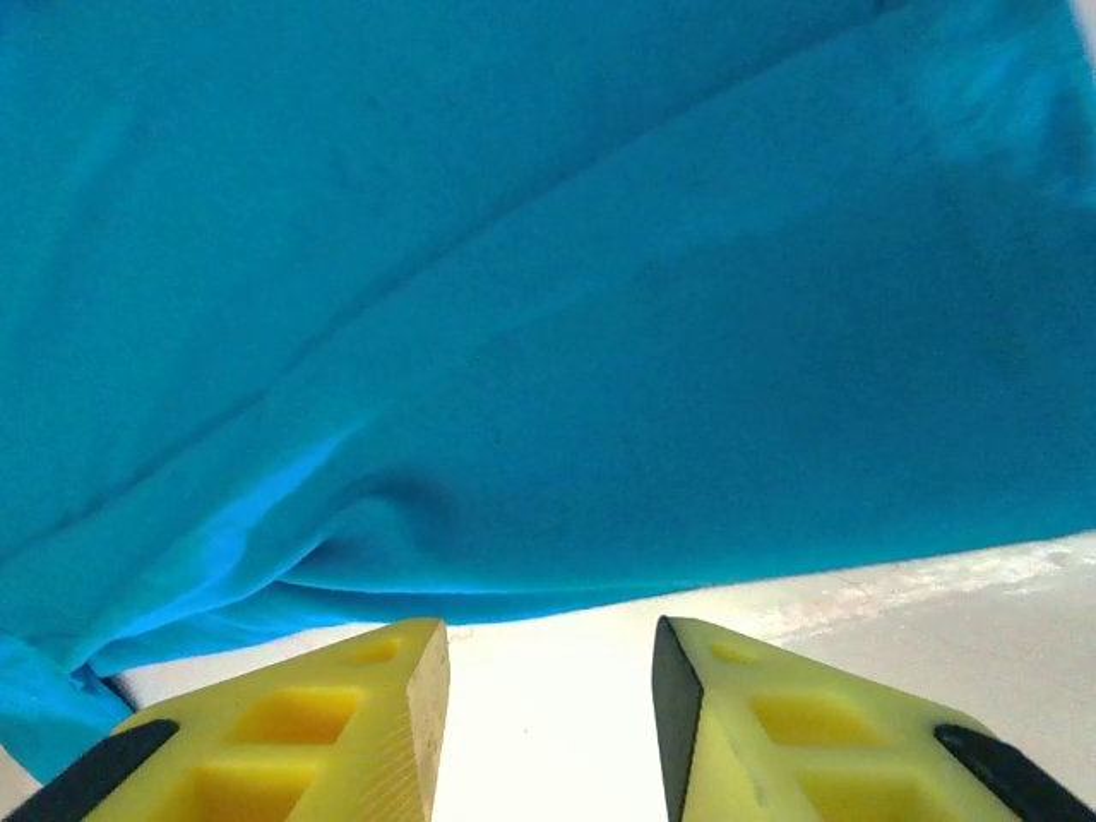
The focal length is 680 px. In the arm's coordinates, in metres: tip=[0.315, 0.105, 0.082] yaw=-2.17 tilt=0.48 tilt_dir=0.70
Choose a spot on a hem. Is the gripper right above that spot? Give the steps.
Hem: at (514, 583)
Spot straight below the gripper: (685, 476)
Offset right in the image ≈ -0.041 m
Offset up in the image ≈ -0.038 m
Image right, in the arm's axes = (cos(yaw), sin(yaw)) = (cos(-2.17), sin(-2.17)) = (-0.564, -0.826)
Image up, in the arm's axes = (-sin(yaw), cos(yaw)) = (0.826, -0.564)
Move = offset right × image right + offset up × image up = -0.041 × (-0.564, -0.826) + (-0.038) × (0.826, -0.564) = (-0.008, 0.055) m
New position = tip + move = (0.315, 0.105) + (-0.008, 0.055) = (0.307, 0.160) m
Length of the move = √((-0.008)² + 0.055²) = 0.056 m
Lined up (within 0.02 m)? 0.056 ≥ 0.02, so no
